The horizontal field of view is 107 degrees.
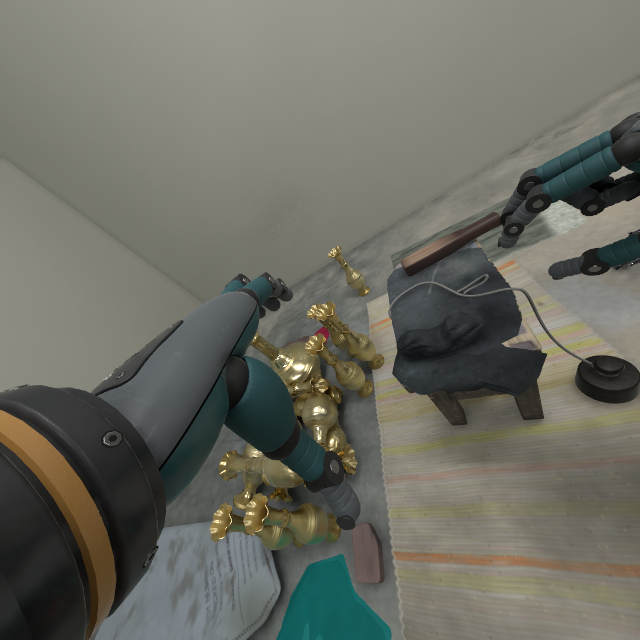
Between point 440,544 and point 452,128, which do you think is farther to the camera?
point 452,128

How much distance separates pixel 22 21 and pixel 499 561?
223.9 cm

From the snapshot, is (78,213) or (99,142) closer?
(99,142)

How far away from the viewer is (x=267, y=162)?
1.20 meters

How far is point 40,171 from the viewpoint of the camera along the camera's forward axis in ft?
4.24

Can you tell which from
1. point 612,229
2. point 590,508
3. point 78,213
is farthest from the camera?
point 78,213

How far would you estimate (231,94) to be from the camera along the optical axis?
1029mm

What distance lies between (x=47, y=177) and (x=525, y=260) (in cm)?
233.5

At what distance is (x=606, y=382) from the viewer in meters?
0.44

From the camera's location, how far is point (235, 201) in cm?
134.7

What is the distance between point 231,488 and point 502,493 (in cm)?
89.2

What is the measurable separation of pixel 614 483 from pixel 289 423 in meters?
0.63

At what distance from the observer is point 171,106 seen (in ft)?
3.51

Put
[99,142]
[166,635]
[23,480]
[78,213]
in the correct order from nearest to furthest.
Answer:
[23,480], [166,635], [99,142], [78,213]

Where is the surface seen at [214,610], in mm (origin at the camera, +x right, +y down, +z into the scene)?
(-292, 803, 646)

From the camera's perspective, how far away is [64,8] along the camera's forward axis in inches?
34.89

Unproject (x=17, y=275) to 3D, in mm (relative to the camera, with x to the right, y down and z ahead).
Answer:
(-1453, -214, 1123)

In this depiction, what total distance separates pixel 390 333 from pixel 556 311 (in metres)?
0.45

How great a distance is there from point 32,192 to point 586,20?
2.62 metres

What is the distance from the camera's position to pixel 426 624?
0.42 m

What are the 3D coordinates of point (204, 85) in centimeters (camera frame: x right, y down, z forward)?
(-50.1, -101.7, 101.4)

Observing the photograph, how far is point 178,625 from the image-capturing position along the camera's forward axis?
0.70 metres
